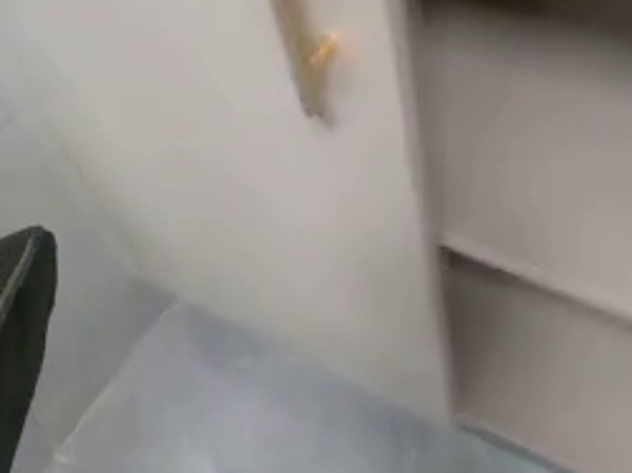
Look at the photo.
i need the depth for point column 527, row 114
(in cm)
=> 64 cm
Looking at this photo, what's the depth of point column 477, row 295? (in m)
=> 0.85 m
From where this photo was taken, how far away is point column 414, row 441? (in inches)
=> 36 in
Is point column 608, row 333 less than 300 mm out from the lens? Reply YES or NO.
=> NO
